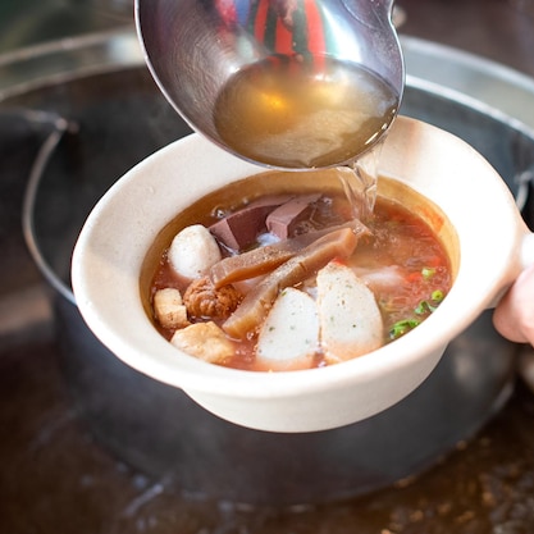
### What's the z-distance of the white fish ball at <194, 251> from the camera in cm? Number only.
54.1

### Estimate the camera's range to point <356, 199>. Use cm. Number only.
57.9

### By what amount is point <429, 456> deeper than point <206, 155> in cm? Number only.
11.2

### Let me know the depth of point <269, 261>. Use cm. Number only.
54.8

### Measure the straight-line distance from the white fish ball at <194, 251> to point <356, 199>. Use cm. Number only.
8.6

